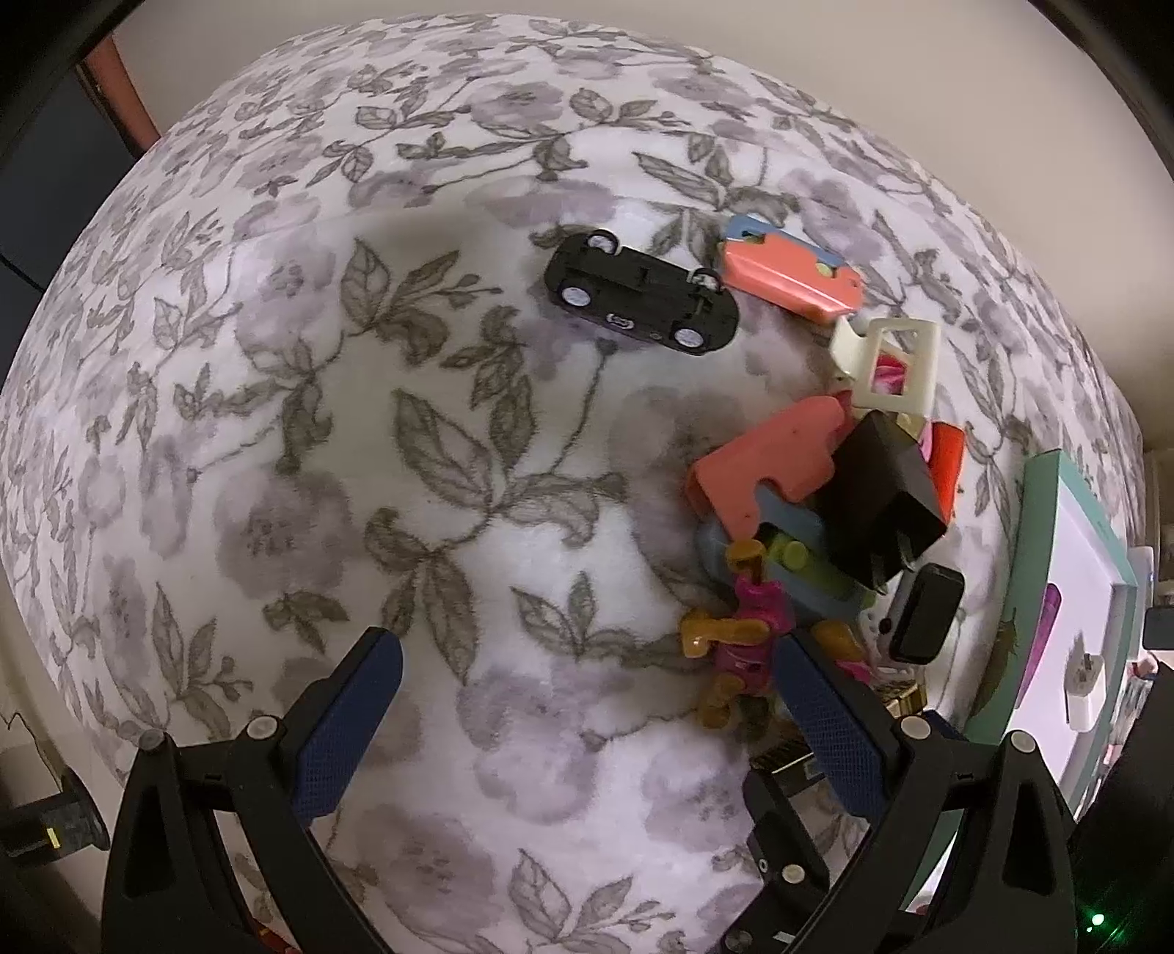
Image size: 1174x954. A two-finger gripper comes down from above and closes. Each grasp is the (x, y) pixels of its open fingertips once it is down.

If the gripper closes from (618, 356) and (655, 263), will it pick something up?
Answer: Yes

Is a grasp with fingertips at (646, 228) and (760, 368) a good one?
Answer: No

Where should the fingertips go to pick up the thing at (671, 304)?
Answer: [[625, 387], [662, 248]]

